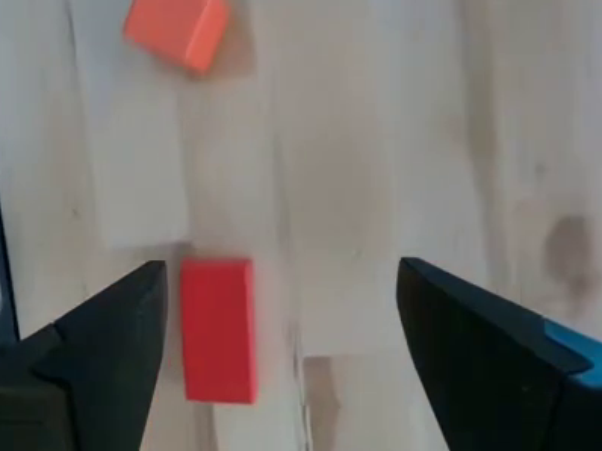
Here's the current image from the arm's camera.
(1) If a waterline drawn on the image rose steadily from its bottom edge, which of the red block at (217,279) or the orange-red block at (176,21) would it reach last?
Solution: the orange-red block
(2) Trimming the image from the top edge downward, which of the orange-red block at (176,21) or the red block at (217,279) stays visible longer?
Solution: the red block
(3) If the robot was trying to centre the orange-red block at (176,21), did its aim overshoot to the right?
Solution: yes
